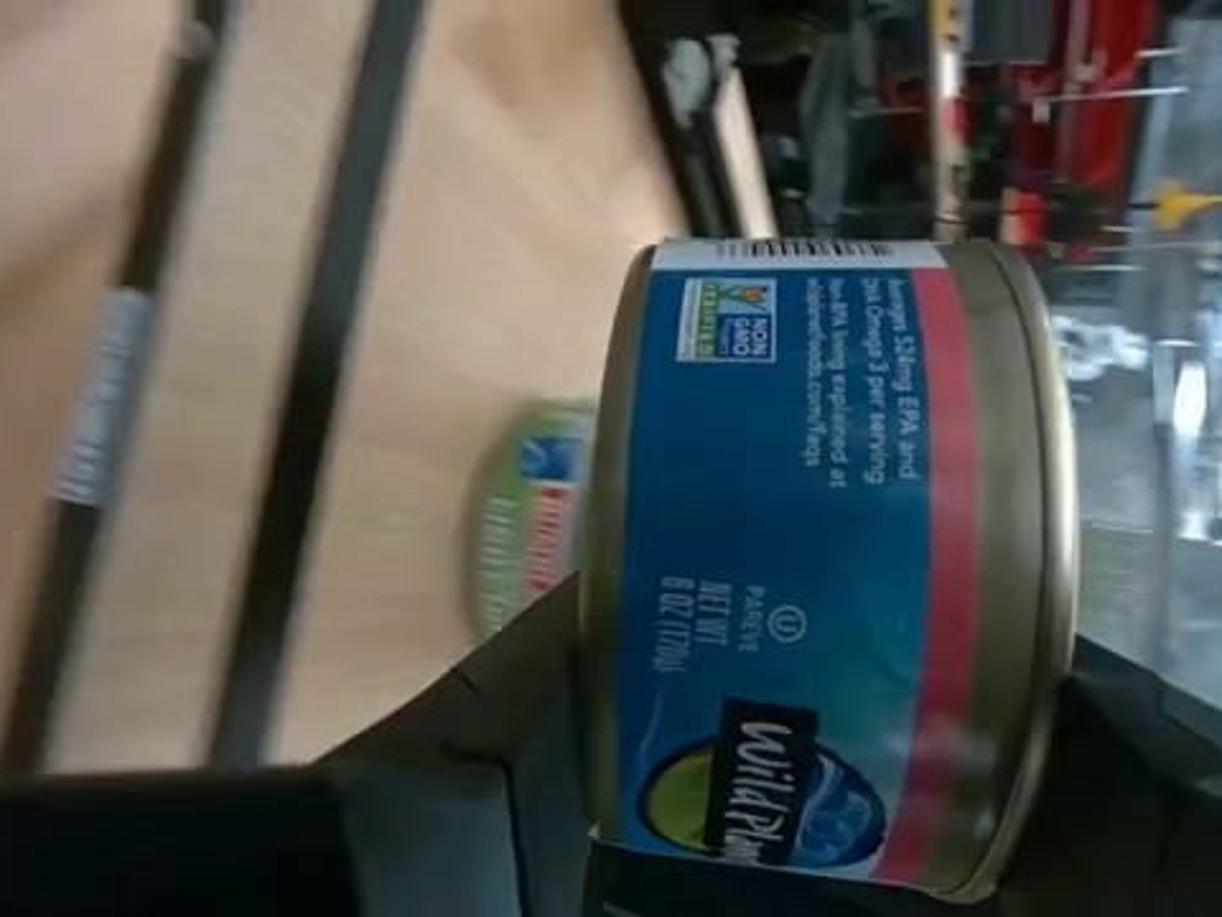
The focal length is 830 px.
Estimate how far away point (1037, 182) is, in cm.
430.5
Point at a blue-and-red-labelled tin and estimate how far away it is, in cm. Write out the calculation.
Pixel: (833, 574)
Opposite edges: (585, 547), (1076, 578)
Size in the image = sqrt((1076 - 585)^2 + (578 - 547)^2) = 492 px
True size ≈ 4.6 cm
Depth = focal length * true size / size in the image = 830 * 4.6 / 492 = 7.8 cm
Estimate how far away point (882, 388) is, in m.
0.081
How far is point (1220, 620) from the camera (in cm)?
294.8
